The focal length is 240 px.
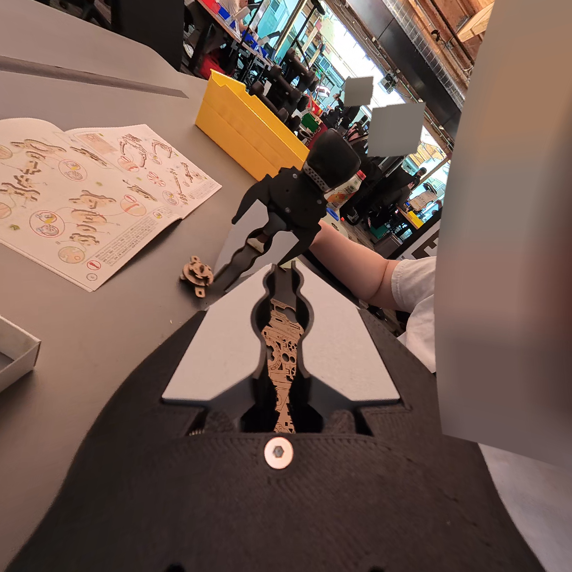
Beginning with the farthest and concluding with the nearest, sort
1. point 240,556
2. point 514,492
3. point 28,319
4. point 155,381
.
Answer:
1. point 514,492
2. point 28,319
3. point 155,381
4. point 240,556

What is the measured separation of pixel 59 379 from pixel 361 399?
6.80 inches

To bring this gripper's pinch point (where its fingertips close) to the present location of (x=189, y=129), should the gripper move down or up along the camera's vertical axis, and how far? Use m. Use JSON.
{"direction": "up", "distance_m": 0.300}

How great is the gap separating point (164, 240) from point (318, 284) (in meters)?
0.214

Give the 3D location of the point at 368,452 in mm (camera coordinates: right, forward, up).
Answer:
(17, 50, -35)

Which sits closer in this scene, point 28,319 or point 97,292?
point 28,319

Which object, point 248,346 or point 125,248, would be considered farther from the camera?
point 125,248

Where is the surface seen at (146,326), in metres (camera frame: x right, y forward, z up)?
(-0.112, 0.192, -0.033)

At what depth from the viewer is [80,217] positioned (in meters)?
0.200

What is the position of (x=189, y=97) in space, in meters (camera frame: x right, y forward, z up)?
(-0.240, 0.598, 0.470)

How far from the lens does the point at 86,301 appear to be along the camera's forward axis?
175 millimetres

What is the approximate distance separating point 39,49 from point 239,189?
1.008 ft

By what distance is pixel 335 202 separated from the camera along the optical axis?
0.844 m

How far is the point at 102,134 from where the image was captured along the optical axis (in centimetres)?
29.3

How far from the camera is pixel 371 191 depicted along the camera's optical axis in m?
2.120

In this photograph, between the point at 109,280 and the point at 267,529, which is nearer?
the point at 267,529

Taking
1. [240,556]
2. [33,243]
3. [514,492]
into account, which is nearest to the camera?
[240,556]

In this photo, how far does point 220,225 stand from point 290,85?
103.1 centimetres

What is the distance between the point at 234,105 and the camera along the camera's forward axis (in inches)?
18.70

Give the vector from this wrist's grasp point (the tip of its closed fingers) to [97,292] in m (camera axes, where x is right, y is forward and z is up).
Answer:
(-0.144, 0.031, -0.019)

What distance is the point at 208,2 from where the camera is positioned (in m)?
3.091

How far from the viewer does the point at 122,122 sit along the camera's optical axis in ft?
1.125

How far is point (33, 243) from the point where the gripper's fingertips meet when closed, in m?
0.182

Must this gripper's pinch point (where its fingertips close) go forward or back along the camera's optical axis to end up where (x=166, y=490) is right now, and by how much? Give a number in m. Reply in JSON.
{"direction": "back", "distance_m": 0.108}

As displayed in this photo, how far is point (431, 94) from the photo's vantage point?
4910 mm

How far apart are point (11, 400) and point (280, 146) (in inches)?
21.02

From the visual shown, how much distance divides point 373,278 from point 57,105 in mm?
523
